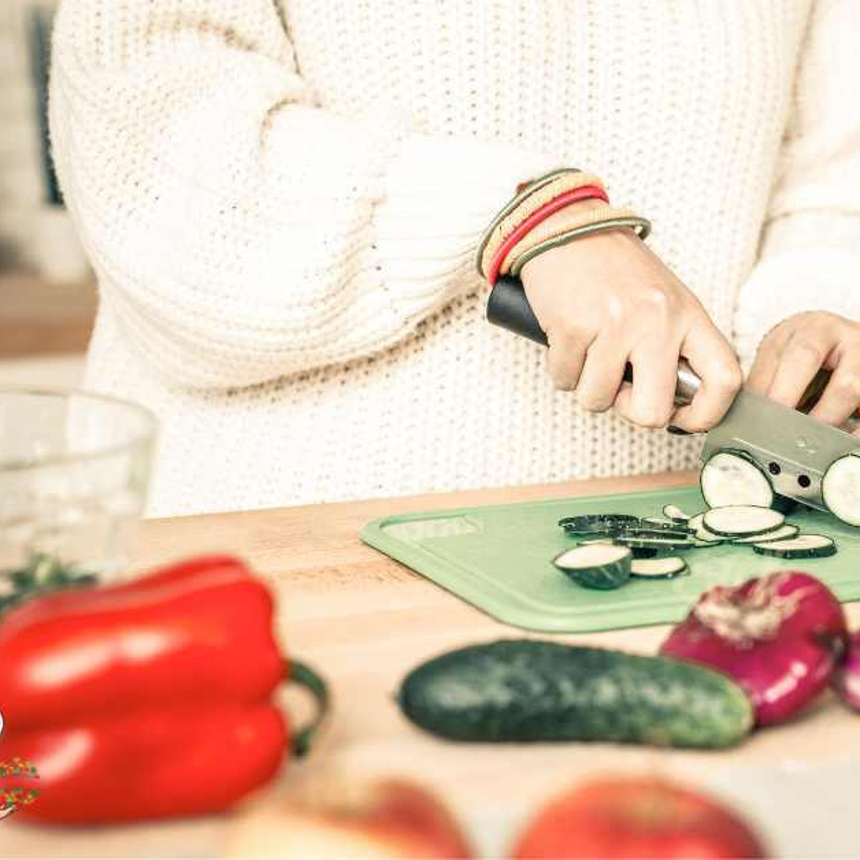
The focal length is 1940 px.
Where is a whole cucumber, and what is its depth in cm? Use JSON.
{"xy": [574, 696], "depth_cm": 78.9}
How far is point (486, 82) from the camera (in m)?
1.247
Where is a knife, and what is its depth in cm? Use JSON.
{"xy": [801, 448], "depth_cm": 114.4}
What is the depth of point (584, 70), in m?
1.284
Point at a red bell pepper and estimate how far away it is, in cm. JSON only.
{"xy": [141, 694], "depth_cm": 72.0}
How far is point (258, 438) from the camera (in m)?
1.290
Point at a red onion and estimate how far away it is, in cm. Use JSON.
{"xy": [767, 640], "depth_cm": 83.1}
